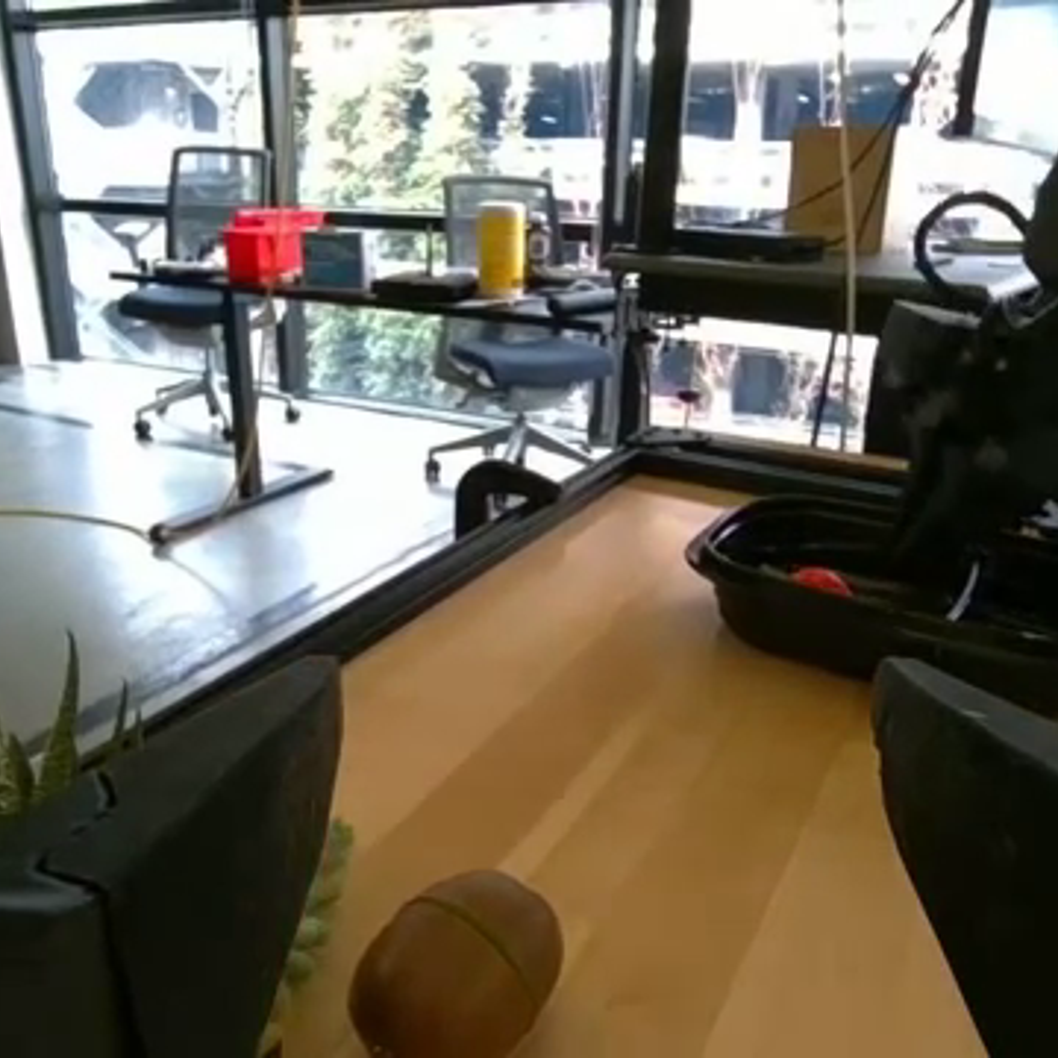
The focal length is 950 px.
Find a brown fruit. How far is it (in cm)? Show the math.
Location: (462, 965)
Edges: (360, 963), (559, 963)
Size in the image = 559 − 360 = 199 px
Real size ≈ 5.7 cm
Depth = focal length × real size ÷ size in the image = 950 × 5.7 ÷ 199 = 27.2 cm
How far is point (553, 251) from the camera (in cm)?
285.6
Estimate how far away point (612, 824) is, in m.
0.38
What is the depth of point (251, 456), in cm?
294.6
